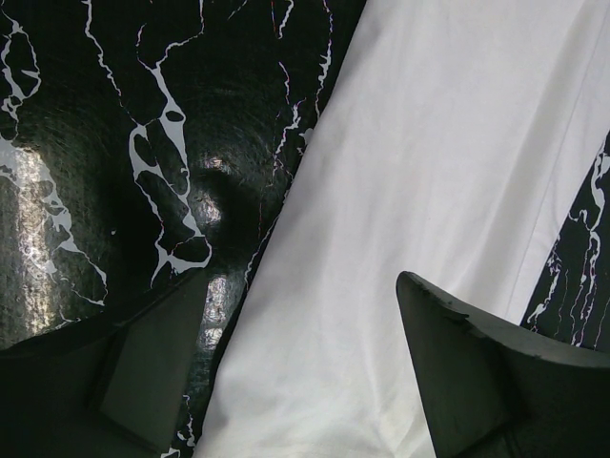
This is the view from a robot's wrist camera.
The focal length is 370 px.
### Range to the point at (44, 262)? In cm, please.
15.4 centimeters

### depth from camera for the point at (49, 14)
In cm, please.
13.8 centimeters

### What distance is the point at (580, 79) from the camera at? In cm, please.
24.8 centimeters

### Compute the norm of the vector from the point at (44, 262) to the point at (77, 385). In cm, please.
11.2 centimeters

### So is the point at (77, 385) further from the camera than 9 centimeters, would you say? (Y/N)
N

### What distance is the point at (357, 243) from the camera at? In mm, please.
213 millimeters

